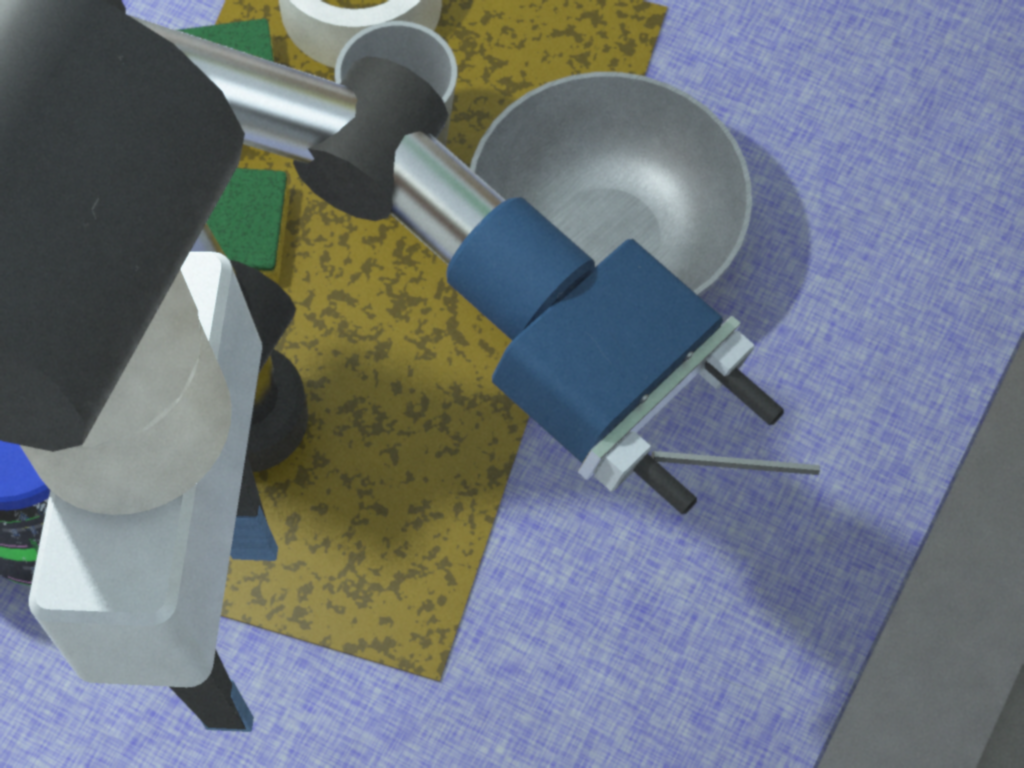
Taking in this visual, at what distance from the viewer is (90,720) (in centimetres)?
121.3

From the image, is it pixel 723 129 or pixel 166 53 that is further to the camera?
pixel 723 129

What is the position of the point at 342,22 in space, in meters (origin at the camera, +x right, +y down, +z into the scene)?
(-0.101, -0.215, 1.344)

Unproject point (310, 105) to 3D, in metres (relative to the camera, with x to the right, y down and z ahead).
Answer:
(-0.091, -0.126, 1.019)

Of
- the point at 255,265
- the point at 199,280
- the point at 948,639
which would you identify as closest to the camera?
the point at 199,280

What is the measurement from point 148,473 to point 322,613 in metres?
0.577

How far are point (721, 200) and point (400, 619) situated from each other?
1.016 feet

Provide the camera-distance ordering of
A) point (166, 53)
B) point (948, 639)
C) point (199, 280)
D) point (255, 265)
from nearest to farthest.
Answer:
point (166, 53)
point (199, 280)
point (255, 265)
point (948, 639)

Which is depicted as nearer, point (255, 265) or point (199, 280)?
point (199, 280)

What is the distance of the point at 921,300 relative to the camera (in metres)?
1.323

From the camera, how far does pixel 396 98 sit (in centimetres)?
103.3

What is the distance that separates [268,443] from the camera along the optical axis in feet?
4.082

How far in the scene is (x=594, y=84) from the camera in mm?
1326

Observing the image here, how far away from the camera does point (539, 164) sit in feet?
4.399

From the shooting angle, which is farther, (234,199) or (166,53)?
(234,199)

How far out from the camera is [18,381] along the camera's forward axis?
56.7 cm

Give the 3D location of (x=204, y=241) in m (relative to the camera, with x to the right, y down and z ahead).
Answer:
(-0.151, -0.070, 1.107)

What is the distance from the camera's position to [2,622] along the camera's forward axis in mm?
1236

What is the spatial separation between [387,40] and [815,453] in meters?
0.339

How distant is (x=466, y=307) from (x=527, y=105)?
4.85 inches

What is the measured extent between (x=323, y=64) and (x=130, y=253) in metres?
0.832

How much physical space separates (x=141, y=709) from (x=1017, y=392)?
3.972 feet

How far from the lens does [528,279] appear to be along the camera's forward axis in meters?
1.010
